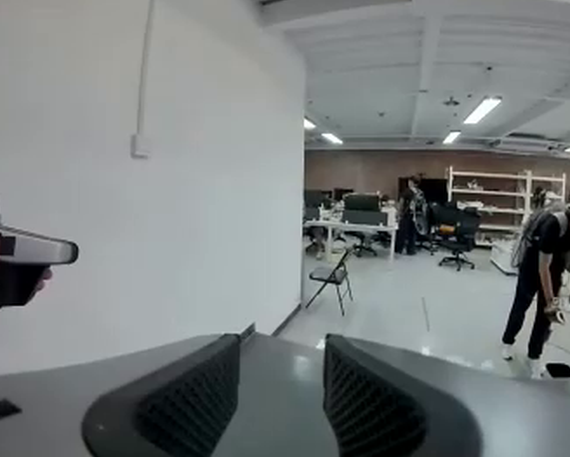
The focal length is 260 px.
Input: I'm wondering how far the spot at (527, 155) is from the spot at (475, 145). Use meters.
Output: 1.371 meters
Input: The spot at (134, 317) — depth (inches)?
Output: 41.9 inches
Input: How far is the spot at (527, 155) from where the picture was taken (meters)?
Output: 4.537 meters
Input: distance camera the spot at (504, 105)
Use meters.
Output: 3.218 meters
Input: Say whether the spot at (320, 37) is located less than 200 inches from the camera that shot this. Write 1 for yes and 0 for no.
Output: 1
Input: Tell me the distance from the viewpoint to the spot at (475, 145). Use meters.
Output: 4.834 meters
